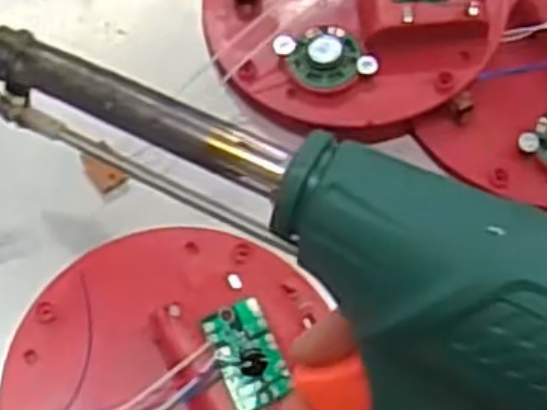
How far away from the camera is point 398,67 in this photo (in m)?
0.36

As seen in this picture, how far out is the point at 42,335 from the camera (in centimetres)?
33.1

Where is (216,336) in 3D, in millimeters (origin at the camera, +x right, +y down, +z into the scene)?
(-20, 45, 317)

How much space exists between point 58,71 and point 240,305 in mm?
126

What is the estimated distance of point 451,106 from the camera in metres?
0.37

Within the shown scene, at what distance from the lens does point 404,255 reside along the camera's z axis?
0.20 m

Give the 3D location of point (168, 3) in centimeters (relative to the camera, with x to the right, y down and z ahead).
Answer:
(-4.6, -8.7, 39.8)

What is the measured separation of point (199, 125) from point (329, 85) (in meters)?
0.16

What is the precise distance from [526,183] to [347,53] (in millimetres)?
87

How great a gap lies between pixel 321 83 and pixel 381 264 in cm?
17.7

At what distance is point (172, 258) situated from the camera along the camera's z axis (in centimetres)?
34.4

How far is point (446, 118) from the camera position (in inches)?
14.80

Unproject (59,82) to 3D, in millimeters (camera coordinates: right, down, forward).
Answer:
(-53, -30, 224)

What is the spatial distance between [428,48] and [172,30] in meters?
0.11

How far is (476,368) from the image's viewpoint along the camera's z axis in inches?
7.75

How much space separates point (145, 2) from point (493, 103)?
6.03 inches

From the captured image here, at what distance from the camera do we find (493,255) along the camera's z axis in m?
0.19

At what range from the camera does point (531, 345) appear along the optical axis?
19.0cm
